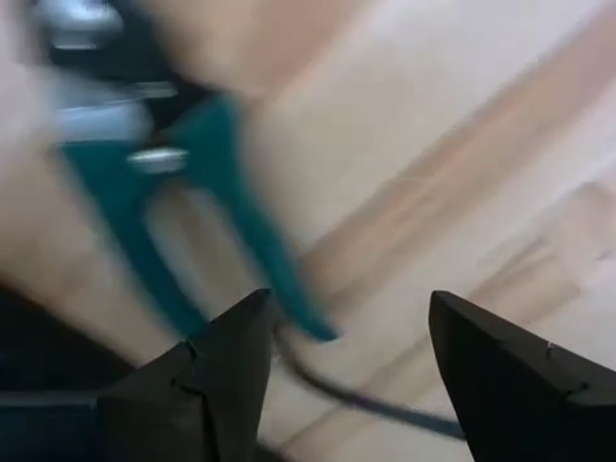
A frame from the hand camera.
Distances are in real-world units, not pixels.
point (x=118, y=416) to point (x=257, y=259) dist:
11 cm.
point (x=118, y=416) depth from viewpoint:
4 cm.
point (x=136, y=259) distance to camera:
14 cm.
